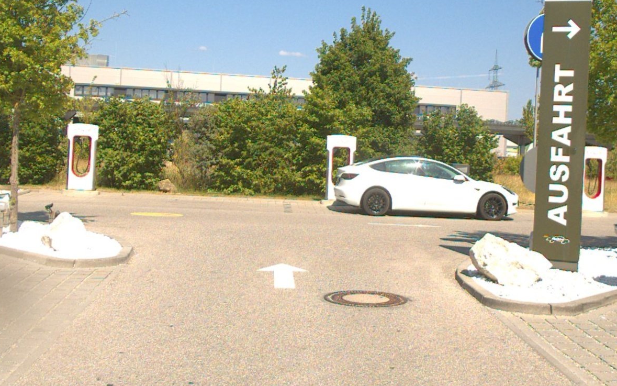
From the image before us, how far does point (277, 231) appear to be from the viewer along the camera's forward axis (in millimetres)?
13489

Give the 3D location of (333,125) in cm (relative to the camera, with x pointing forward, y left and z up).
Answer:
(2496, -74, 190)

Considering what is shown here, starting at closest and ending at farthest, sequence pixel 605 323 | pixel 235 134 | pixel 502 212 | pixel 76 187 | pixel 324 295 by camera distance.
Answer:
1. pixel 605 323
2. pixel 324 295
3. pixel 502 212
4. pixel 76 187
5. pixel 235 134

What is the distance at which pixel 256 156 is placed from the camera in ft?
82.6

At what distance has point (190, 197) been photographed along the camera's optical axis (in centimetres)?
2303

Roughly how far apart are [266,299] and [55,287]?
6.84ft

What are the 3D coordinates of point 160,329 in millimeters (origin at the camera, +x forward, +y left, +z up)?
(6655, 1156, -1015)

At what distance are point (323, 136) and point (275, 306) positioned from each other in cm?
1797

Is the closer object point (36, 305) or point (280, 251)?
point (36, 305)

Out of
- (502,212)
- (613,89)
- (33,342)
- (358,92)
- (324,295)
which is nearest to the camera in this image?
(33,342)

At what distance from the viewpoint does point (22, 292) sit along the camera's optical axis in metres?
7.91

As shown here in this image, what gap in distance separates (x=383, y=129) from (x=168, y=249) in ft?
58.4

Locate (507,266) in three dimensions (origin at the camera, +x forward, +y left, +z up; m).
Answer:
(8.60, -2.01, -0.70)

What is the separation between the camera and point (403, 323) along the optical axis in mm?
7001

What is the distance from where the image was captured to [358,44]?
91.8 ft

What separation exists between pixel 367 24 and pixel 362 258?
19.2 meters

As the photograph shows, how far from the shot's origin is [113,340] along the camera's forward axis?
6.35 metres

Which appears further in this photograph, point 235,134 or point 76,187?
point 235,134

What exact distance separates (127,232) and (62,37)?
9.38 feet

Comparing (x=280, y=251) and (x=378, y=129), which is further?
(x=378, y=129)

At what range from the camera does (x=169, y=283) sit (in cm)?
854

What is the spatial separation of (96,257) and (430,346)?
184 inches

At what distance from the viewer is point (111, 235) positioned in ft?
37.0
